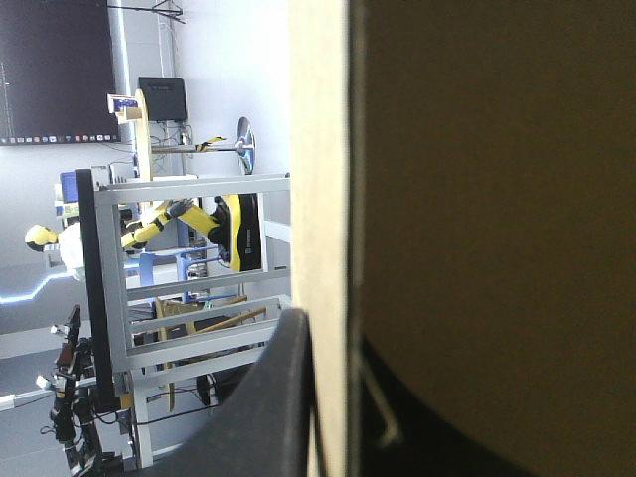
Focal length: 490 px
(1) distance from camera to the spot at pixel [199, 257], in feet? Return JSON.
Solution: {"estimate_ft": 13.6}
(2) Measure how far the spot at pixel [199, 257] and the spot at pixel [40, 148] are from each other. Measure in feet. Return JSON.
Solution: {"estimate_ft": 6.4}
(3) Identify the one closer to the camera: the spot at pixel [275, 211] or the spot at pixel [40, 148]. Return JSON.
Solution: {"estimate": "spot at pixel [275, 211]"}
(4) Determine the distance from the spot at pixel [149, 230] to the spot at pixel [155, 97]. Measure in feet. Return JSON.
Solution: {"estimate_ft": 7.5}
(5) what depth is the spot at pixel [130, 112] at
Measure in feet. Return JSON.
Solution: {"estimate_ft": 12.0}
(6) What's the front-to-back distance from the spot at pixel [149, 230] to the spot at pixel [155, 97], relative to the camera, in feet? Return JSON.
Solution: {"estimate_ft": 6.0}
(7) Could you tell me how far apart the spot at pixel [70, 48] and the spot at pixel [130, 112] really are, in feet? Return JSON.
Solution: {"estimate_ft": 5.2}
